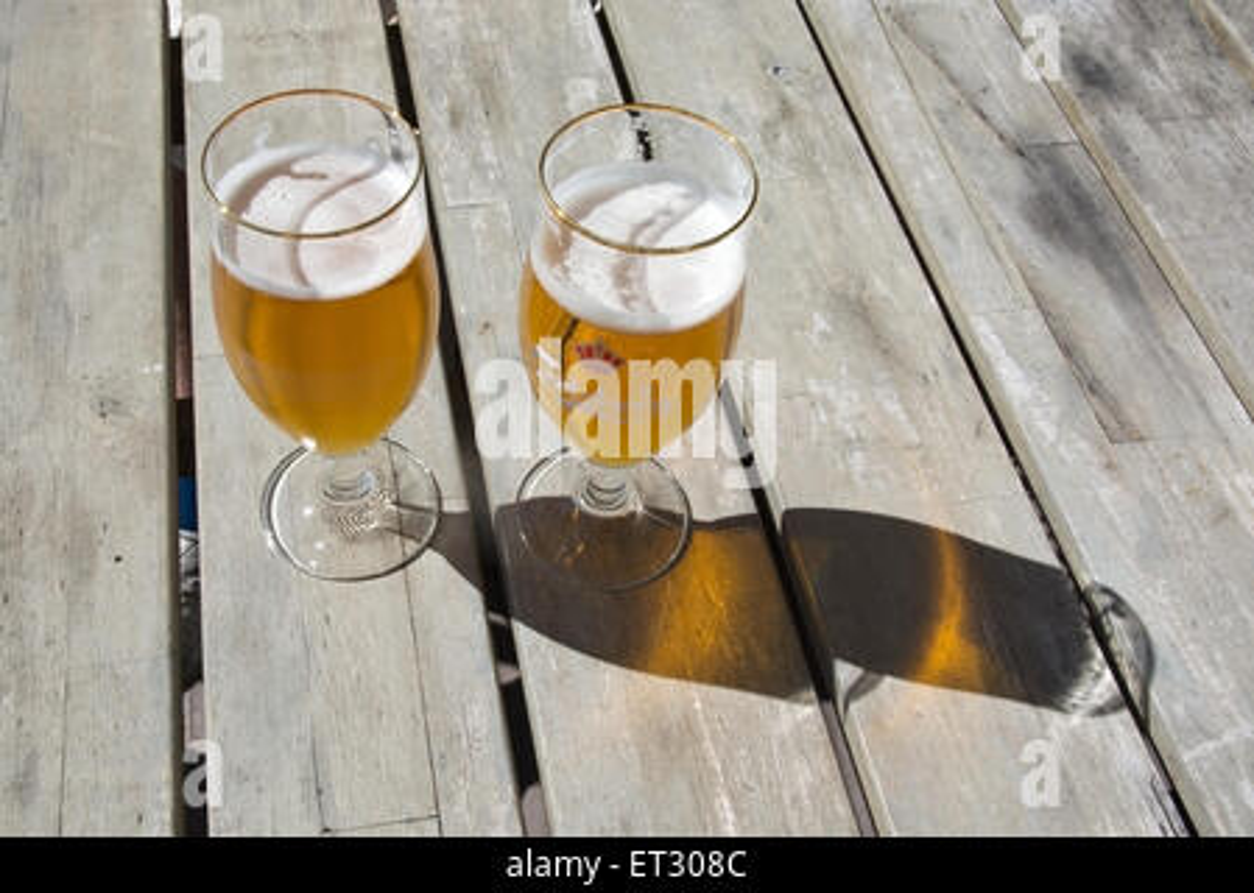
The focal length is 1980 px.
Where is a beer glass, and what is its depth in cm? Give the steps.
Location: (330, 319)
Edge pixels: (303, 90), (358, 576)
Span in the image = √((358 - 303)² + (576 - 90)²) = 489 px
Real span ≈ 15.8 cm
Distance from the camera = focal length × real span / span in the image = 1980 × 15.8 / 489 = 64.0 cm
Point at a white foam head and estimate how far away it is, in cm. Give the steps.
Location: (311, 213)
Edge pixels: (219, 221), (425, 221)
Span in the image = 425 - 219 = 206 px
Real span ≈ 6.6 cm
Distance from the camera = focal length × real span / span in the image = 1980 × 6.6 / 206 = 63.4 cm
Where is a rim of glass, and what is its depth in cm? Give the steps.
Location: (663, 110)
Edge pixels: (540, 171), (761, 185)
Span in the image = √((761 - 540)² + (185 - 171)²) = 221 px
Real span ≈ 7.1 cm
Distance from the camera = focal length × real span / span in the image = 1980 × 7.1 / 221 = 63.6 cm
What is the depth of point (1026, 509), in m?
0.725
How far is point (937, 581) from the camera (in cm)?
70.7
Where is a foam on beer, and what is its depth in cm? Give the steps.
Location: (646, 227)
Edge pixels: (534, 241), (744, 258)
Span in the image = √((744 - 534)² + (258 - 241)²) = 211 px
Real span ≈ 6.6 cm
Distance from the camera = focal length × real span / span in the image = 1980 × 6.6 / 211 = 61.9 cm
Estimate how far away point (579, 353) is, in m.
0.630
